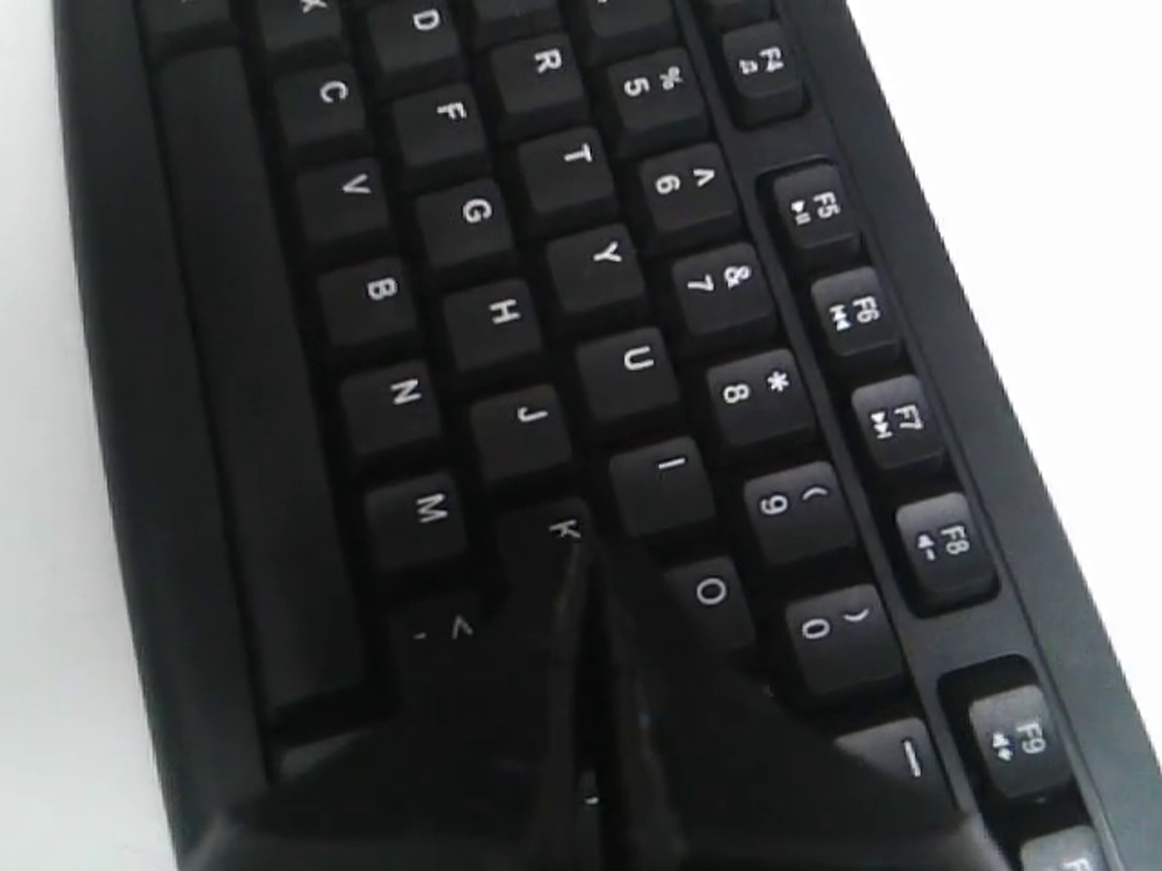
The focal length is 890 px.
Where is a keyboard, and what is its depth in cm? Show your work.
Position in the image: (465, 289)
Endpoints: (102, 435), (1019, 435)
Apparent span = 1019 - 102 = 917 px
Real span: about 15.1 cm
Depth = focal length * real span / apparent span = 890 * 15.1 / 917 = 14.7 cm
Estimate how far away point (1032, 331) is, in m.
0.163
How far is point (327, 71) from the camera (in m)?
0.161
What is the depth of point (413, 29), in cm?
16.2
